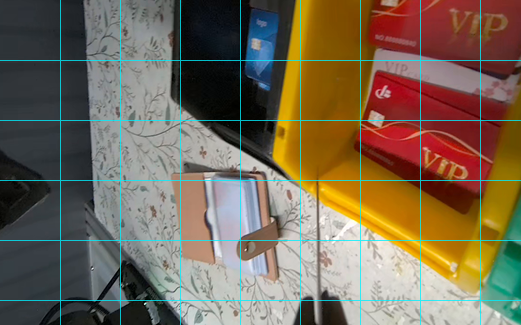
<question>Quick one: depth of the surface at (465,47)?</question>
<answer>The depth is 15.2 cm.</answer>
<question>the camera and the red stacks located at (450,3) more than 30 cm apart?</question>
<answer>No.</answer>
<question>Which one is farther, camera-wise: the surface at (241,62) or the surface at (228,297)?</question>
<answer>I think the surface at (228,297).</answer>
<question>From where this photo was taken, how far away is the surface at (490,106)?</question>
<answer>It's about 15.5 cm away.</answer>
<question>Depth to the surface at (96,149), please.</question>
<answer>67.6 cm.</answer>
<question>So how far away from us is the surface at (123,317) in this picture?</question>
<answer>Somewhere near 55.8 cm.</answer>
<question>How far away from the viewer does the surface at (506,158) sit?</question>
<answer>Estimated at 10.4 cm.</answer>
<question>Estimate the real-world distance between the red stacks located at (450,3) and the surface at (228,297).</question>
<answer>Just about 38.4 cm.</answer>
